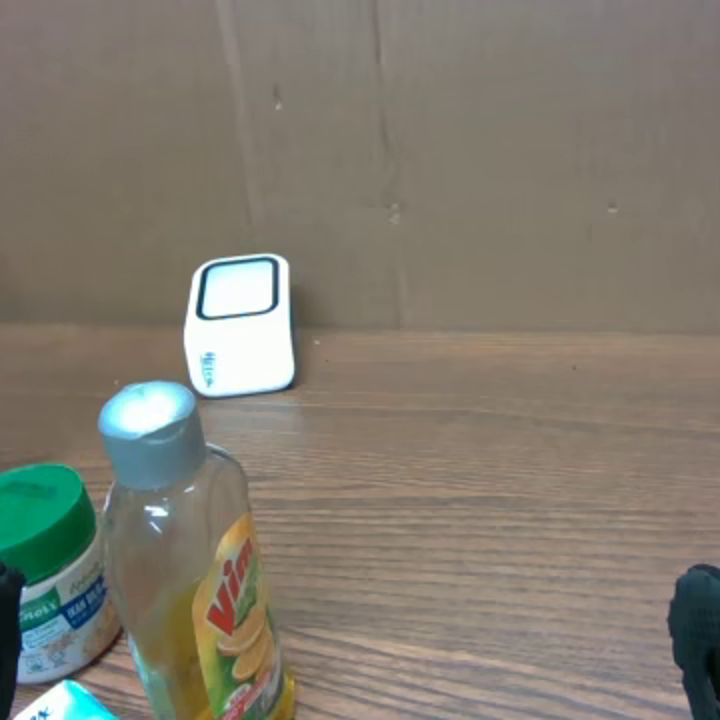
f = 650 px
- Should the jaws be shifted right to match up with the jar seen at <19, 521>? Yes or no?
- no
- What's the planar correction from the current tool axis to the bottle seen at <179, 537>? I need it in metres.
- 0.061 metres to the left, then 0.070 metres down
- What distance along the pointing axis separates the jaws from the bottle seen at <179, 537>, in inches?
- approximately 3.8 inches
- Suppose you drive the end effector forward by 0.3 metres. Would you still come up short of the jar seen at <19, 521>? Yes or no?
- no
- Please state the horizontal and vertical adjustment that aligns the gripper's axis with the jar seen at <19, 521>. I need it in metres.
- 0.156 metres to the left, then 0.116 metres down
